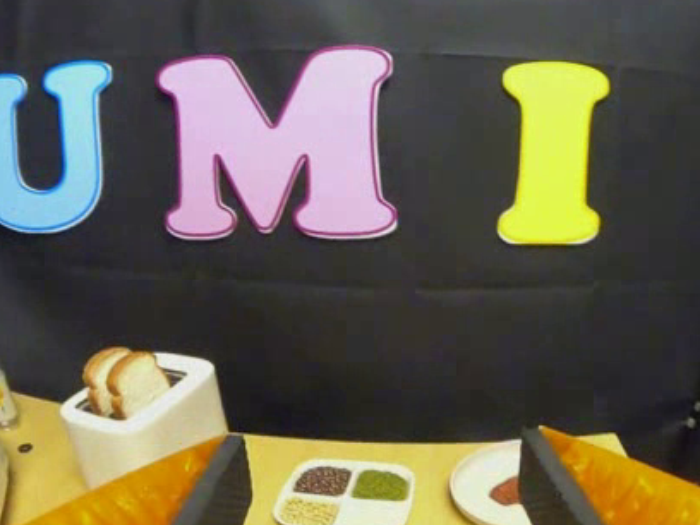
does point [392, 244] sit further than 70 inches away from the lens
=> No
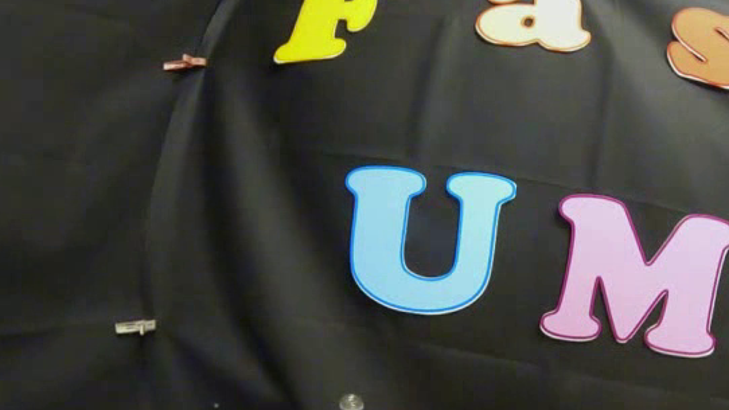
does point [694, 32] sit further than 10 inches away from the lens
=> Yes
